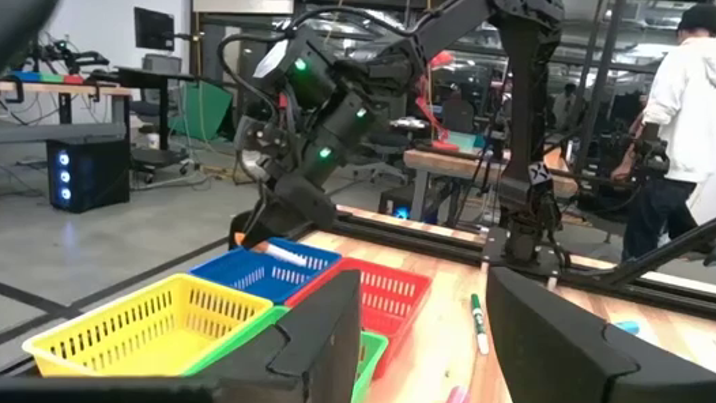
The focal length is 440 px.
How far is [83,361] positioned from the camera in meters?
0.359

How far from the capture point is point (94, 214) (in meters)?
3.225

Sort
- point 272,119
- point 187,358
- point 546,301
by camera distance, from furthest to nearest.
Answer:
point 272,119, point 187,358, point 546,301

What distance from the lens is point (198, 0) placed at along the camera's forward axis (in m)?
4.878

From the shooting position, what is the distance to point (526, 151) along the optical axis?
644mm

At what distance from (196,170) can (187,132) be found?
71.4 cm

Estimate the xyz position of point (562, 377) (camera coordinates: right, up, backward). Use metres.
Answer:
(0.033, -0.029, -0.068)

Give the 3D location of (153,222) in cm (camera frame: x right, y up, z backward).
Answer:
(-143.5, -15.1, -320.1)

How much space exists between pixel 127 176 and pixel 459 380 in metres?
3.646

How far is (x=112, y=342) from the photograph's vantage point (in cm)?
38.3

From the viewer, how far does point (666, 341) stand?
0.530 meters

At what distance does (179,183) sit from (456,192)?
8.985ft

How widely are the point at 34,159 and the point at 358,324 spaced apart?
4705 millimetres

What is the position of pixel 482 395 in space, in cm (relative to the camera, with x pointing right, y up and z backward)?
(11.7, -18.1, -39.7)

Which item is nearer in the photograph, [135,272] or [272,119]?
[272,119]

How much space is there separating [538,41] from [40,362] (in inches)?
24.28

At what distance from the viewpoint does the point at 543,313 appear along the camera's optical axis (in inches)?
3.01

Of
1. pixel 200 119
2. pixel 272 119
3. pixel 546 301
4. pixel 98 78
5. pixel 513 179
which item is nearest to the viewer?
pixel 546 301

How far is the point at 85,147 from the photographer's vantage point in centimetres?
314.2

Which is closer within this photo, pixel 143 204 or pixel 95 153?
pixel 95 153

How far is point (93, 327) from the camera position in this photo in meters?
0.367

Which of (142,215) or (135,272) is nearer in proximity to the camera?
(135,272)

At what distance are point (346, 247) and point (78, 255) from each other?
94.19 inches
